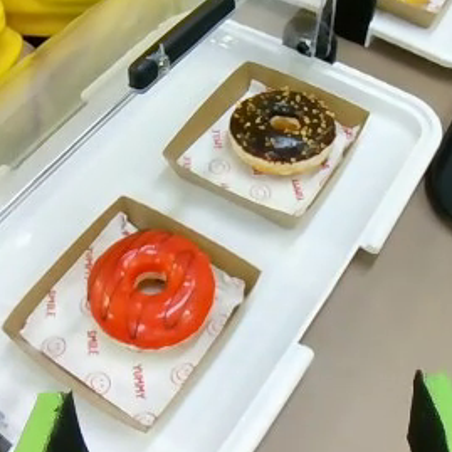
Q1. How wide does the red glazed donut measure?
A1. approx. 8.8 centimeters

